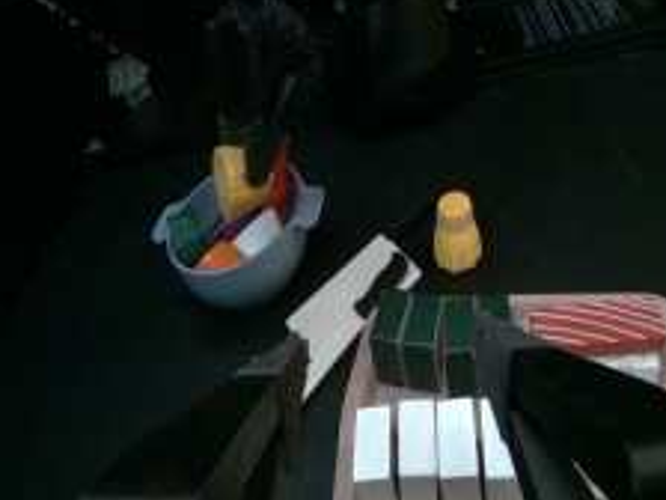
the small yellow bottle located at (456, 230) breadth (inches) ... 1.4
